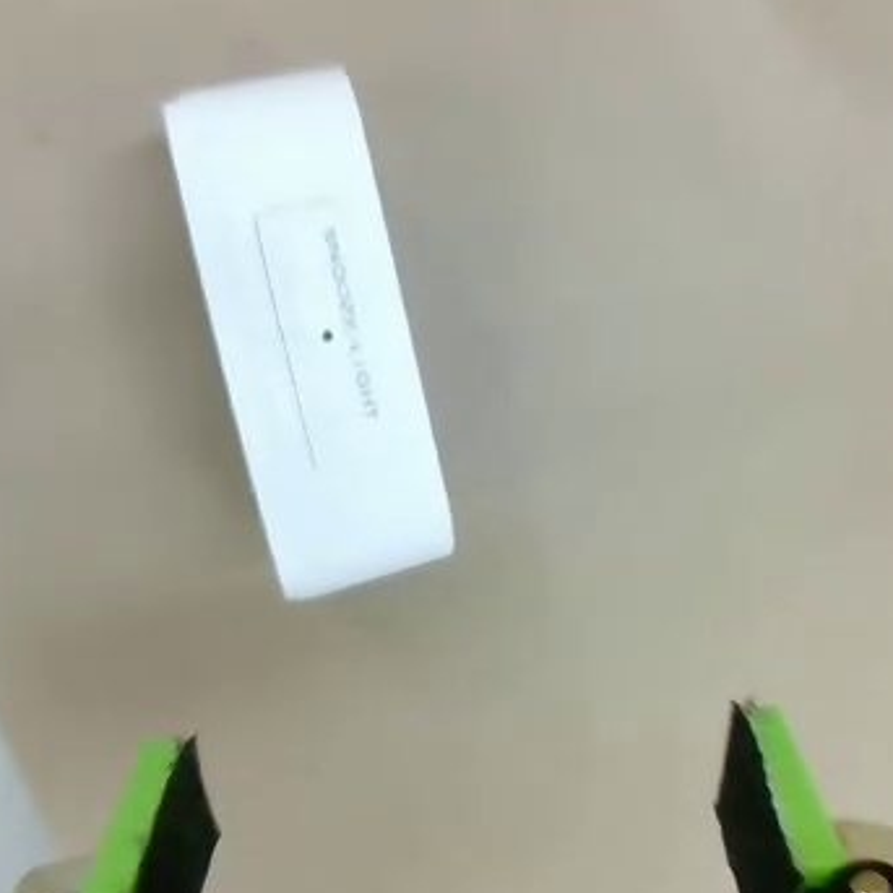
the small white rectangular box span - 0.132 metres
